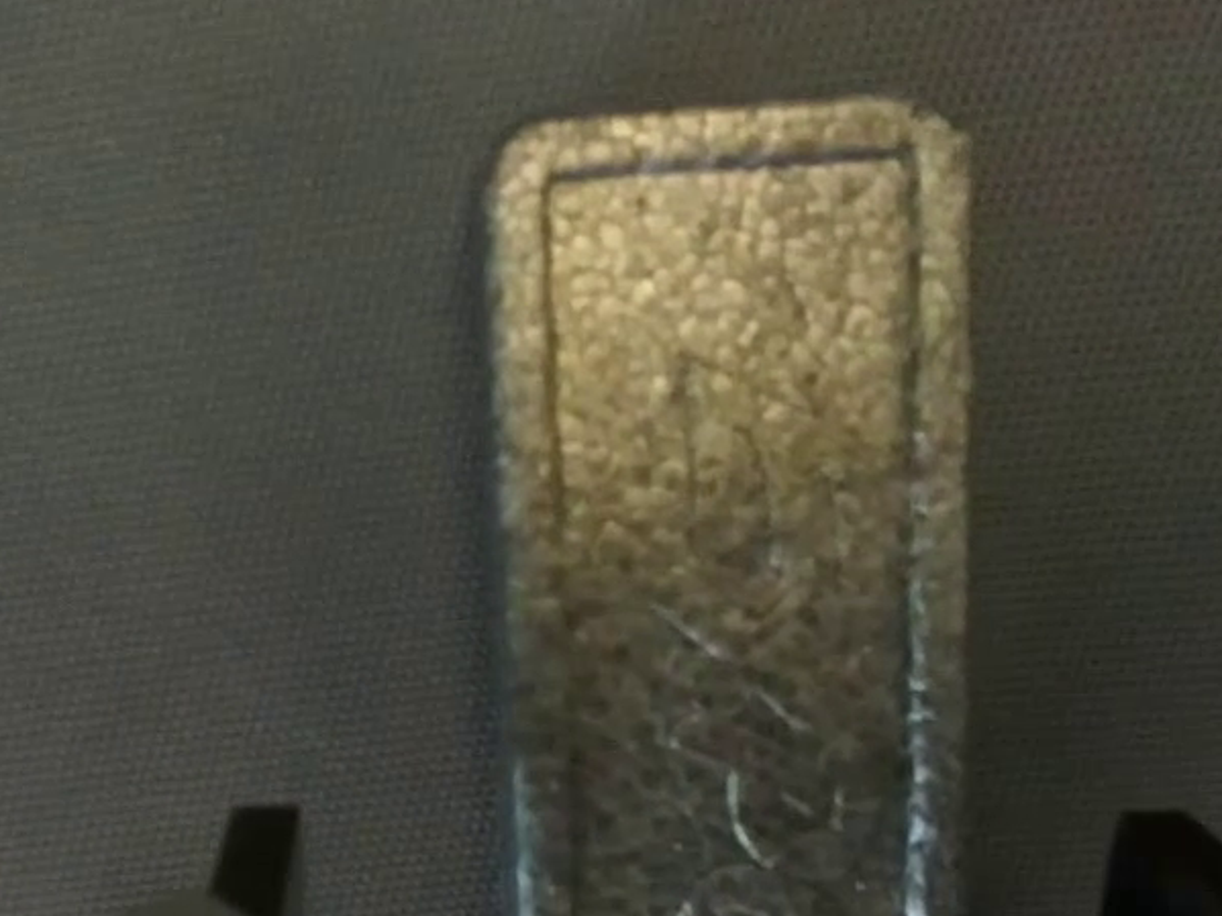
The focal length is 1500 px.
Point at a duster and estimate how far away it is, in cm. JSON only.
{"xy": [735, 521], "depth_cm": 16.1}
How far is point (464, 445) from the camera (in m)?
0.177
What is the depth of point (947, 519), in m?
0.160
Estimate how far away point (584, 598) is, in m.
0.164
